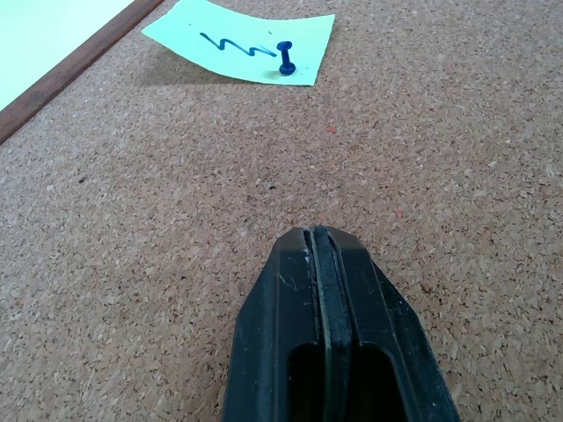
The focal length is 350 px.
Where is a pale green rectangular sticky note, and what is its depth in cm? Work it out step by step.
Location: (192, 30)
Endpoints: (143, 31), (323, 52)
Apparent size = √((323 − 143)² + (52 − 31)²) = 181 px
True size ≈ 8.2 cm
Depth = focal length × true size ÷ apparent size = 350 × 8.2 ÷ 181 = 15.9 cm
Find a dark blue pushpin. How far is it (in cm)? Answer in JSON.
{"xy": [288, 68], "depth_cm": 15.6}
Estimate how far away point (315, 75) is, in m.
0.154
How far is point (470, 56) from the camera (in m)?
0.147
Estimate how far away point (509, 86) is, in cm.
13.4
